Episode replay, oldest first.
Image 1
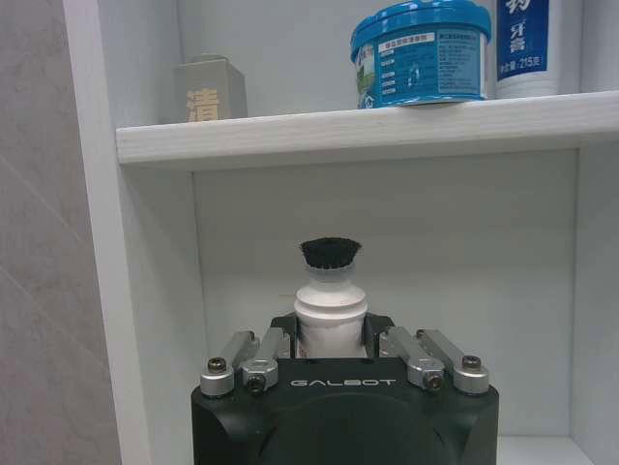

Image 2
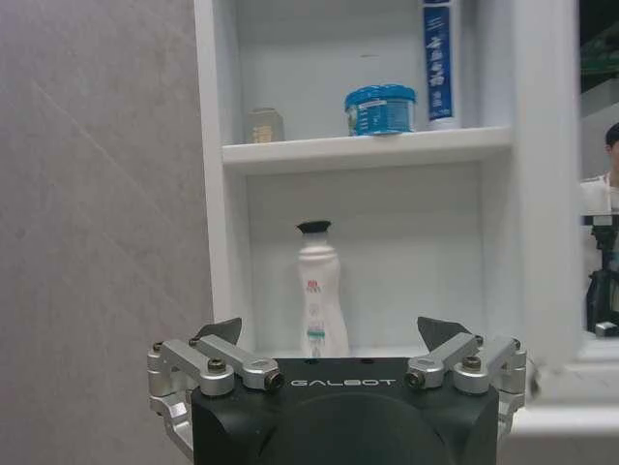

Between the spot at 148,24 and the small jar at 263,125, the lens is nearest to the small jar at 263,125.
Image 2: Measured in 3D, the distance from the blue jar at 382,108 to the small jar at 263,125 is 0.119 m.
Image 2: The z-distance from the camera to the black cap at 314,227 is 0.375 m.
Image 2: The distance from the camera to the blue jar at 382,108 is 0.340 m.
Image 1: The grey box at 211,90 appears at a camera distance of 0.211 m.
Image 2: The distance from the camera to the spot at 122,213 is 0.477 m.
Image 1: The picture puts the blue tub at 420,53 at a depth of 0.167 m.
